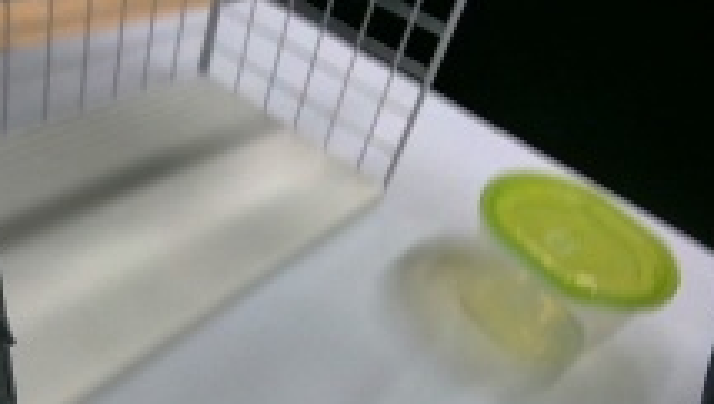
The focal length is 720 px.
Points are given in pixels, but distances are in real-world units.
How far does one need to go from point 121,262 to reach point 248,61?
243 millimetres

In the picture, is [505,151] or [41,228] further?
[505,151]

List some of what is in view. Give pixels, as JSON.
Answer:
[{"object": "small clear tub", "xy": [552, 292]}]

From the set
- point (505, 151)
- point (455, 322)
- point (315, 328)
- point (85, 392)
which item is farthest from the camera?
point (505, 151)

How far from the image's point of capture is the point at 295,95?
513mm

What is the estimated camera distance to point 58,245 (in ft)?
1.020

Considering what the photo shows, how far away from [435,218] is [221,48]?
0.201 m

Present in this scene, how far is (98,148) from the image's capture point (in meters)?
0.377

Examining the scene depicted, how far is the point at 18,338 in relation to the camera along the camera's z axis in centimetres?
26.5

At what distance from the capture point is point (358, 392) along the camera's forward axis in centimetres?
32.2

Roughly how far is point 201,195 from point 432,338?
0.140m

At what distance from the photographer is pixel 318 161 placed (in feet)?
1.444

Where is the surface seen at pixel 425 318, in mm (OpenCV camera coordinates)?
(35, 61, 379)

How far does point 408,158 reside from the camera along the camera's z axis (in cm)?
50.9

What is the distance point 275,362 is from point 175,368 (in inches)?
1.82

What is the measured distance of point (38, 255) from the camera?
0.302m

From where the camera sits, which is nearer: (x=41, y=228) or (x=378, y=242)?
(x=41, y=228)

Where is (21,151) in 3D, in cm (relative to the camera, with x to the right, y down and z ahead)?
(-17.0, -2.6, 35.3)
